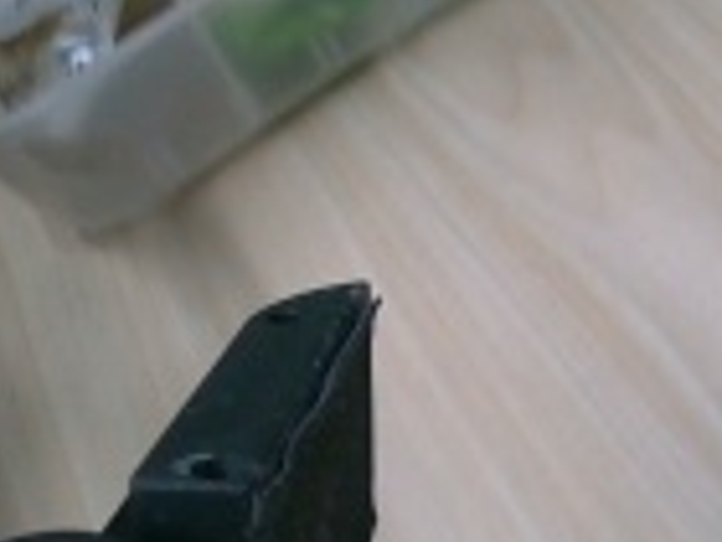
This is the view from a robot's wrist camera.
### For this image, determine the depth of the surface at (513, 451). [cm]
Around 22.2cm

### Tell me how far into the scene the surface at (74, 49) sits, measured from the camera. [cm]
Around 27.0cm

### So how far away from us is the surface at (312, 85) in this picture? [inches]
Around 11.7in

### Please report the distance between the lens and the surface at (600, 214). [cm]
Around 24.7cm

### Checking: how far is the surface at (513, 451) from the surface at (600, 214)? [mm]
Around 60mm

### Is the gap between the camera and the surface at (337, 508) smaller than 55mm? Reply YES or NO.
NO

